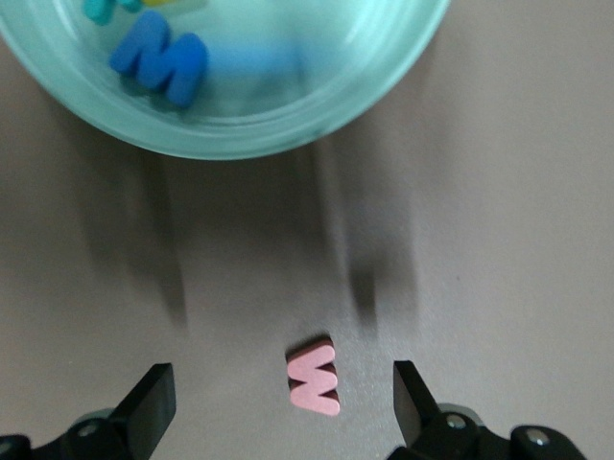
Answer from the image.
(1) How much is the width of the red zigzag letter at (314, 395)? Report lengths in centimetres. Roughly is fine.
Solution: The red zigzag letter at (314, 395): about 2 cm.
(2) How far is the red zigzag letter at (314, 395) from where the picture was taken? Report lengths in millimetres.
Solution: The camera is 181 mm from the red zigzag letter at (314, 395).
